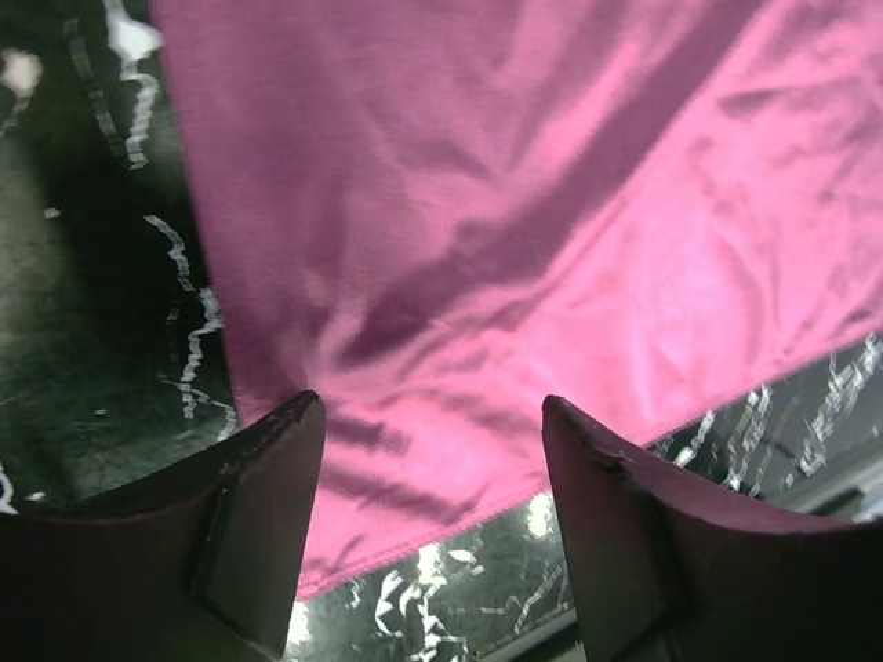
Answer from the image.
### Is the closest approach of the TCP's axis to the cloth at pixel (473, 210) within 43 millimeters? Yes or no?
Yes.

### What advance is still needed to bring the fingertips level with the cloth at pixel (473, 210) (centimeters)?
5.1 centimeters.

